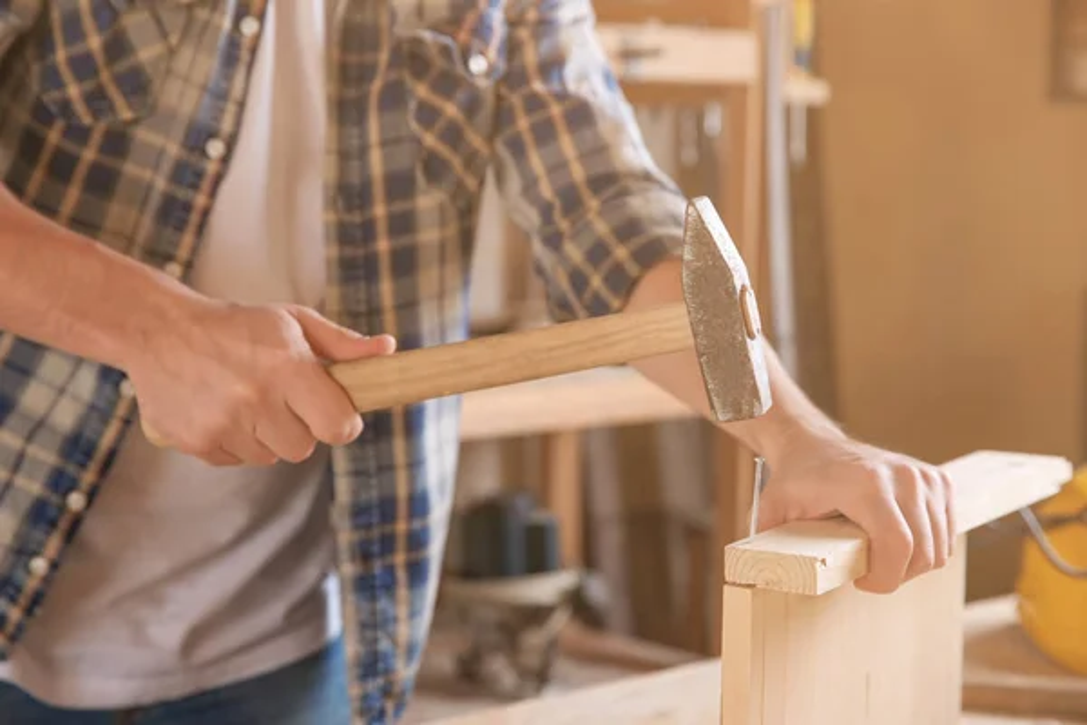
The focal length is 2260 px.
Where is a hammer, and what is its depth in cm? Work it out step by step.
Pixel: (602, 339)
Opposite edges: (345, 386), (758, 310)
Size in pixels = √((758 − 345)² + (386 − 310)²) = 420 px
Real size ≈ 20.3 cm
Depth = focal length × real size ÷ size in pixels = 2260 × 20.3 ÷ 420 = 109.2 cm
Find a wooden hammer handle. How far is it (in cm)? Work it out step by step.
Pixel: (513, 357)
Opposite edges: (339, 383), (687, 325)
Size in pixels = √((687 − 339)² + (383 − 325)²) = 353 px
Real size ≈ 17.5 cm
Depth = focal length × real size ÷ size in pixels = 2260 × 17.5 ÷ 353 = 112.0 cm
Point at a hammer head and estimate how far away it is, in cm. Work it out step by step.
Pixel: (723, 318)
Opposite edges: (698, 198), (743, 419)
Size in pixels = √((743 − 698)² + (419 − 198)²) = 226 px
Real size ≈ 10.7 cm
Depth = focal length × real size ÷ size in pixels = 2260 × 10.7 ÷ 226 = 107.0 cm
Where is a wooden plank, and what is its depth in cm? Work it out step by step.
Pixel: (845, 539)
Opposite edges: (725, 579), (1069, 463)
Size in pixels = √((1069 − 725)² + (579 − 463)²) = 363 px
Real size ≈ 17.8 cm
Depth = focal length × real size ÷ size in pixels = 2260 × 17.8 ÷ 363 = 110.8 cm
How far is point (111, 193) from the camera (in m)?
1.261
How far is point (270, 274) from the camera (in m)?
1.298
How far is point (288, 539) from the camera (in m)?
1.344
